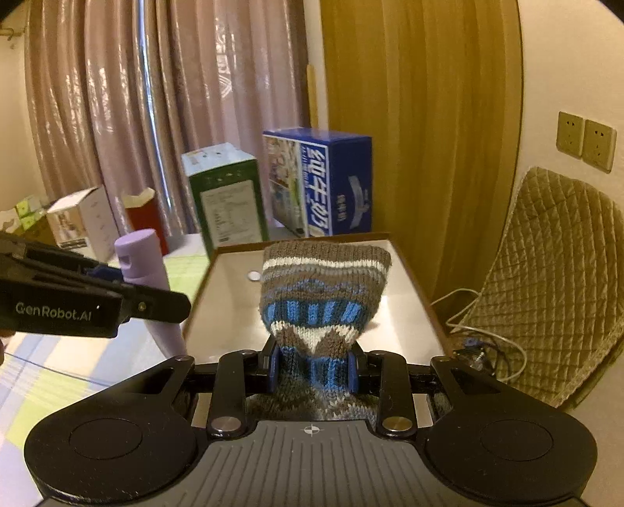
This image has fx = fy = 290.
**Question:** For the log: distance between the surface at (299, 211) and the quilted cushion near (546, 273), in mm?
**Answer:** I get 549 mm.

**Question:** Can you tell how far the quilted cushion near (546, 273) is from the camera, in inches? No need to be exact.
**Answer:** I'd say 18 in.

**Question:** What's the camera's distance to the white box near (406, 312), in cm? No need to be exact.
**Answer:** 34 cm or so.

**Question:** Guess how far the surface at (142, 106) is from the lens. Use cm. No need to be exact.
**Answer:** Around 112 cm.

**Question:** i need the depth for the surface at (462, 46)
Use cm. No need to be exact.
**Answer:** I'd estimate 45 cm.

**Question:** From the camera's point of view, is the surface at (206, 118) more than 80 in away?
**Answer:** no

